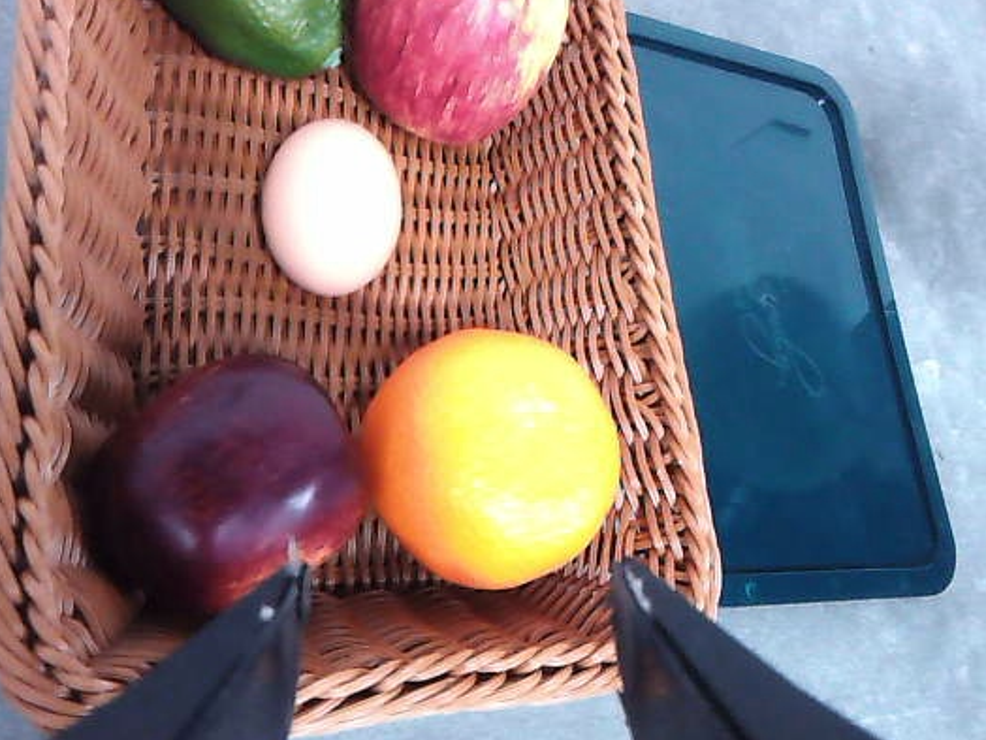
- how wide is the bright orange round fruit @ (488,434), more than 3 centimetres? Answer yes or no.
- yes
